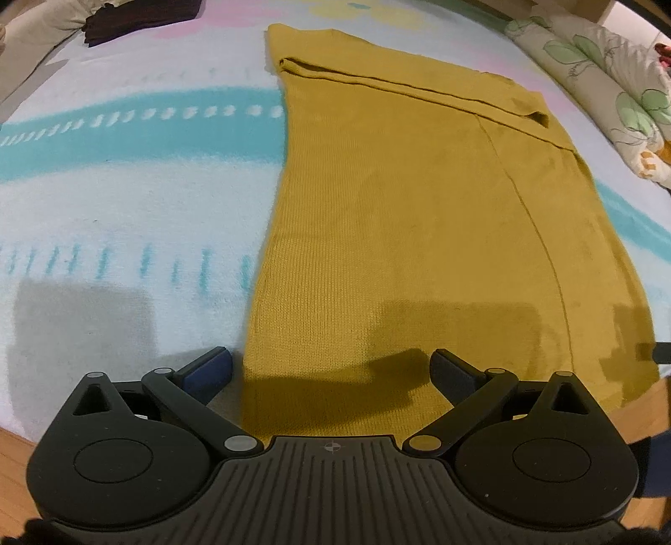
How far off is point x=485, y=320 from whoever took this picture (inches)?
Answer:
6.5 inches
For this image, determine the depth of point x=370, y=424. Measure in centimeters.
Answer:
12.8 centimeters
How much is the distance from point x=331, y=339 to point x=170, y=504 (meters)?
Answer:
0.108 meters
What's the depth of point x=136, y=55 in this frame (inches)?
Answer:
9.4 inches
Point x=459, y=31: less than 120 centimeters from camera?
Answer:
yep
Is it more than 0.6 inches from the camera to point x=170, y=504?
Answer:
yep
